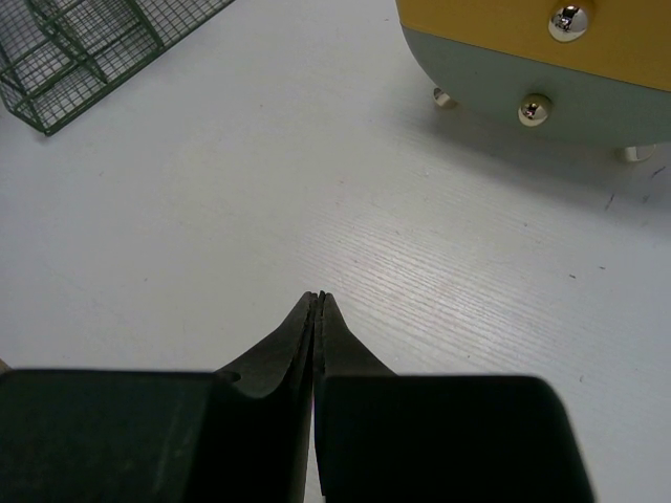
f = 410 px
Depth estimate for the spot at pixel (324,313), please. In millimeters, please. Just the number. 121
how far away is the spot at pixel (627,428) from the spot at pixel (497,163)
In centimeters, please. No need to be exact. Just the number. 21
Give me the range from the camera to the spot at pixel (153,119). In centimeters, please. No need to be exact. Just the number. 45
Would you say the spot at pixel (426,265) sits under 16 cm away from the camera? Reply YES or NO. NO
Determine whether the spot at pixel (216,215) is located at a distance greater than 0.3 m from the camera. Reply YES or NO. YES
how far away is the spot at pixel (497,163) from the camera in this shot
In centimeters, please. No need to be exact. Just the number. 34
